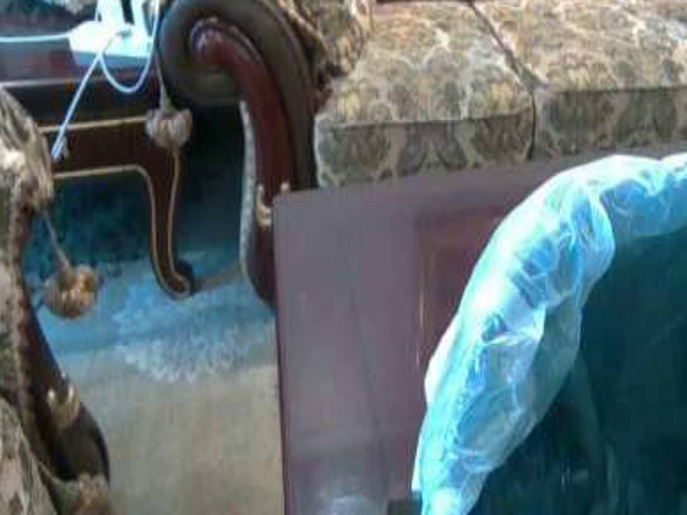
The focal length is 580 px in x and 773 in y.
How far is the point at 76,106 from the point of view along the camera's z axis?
1.378 m

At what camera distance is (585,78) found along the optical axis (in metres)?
1.363

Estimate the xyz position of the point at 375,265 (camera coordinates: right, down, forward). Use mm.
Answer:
(48, 9, 833)

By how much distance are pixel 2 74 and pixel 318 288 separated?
993mm

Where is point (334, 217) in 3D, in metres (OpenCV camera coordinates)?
(-0.011, -0.046, 0.930)

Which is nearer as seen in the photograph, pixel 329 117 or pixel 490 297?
pixel 490 297

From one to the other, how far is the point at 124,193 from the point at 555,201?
1.529 metres

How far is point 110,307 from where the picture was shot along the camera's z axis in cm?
164.4

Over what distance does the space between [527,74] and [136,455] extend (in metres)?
1.147

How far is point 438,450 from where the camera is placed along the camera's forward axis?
0.163m

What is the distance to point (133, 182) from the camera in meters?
1.575

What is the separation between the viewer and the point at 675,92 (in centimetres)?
136.1

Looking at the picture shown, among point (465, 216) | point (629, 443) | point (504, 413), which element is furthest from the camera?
point (465, 216)

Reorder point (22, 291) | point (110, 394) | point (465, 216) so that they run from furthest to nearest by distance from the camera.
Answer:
point (110, 394)
point (465, 216)
point (22, 291)

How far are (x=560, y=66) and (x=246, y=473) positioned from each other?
1.045 metres

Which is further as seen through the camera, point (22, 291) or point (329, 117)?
point (329, 117)

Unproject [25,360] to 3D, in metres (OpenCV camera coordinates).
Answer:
(-0.457, 0.114, 0.866)

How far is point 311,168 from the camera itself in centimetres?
141.4

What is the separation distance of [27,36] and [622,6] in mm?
1607

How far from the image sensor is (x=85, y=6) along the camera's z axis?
5.067ft

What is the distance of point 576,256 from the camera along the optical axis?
17.6 centimetres

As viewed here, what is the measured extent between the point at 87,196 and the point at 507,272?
160.0cm

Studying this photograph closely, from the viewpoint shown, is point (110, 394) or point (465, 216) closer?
point (465, 216)
